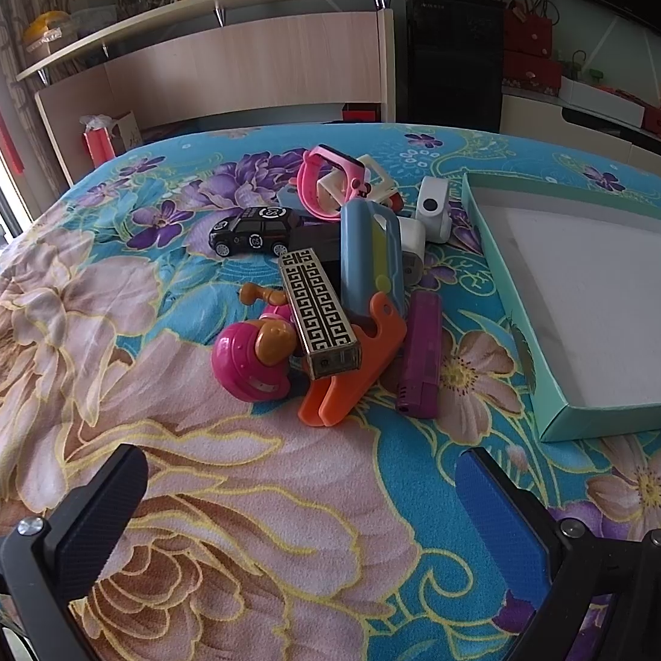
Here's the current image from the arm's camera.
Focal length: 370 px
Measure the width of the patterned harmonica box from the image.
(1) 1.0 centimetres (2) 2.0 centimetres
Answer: 2
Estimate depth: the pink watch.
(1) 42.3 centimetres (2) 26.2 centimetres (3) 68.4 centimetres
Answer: 2
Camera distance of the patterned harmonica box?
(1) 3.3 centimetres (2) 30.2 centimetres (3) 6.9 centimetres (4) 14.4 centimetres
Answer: 4
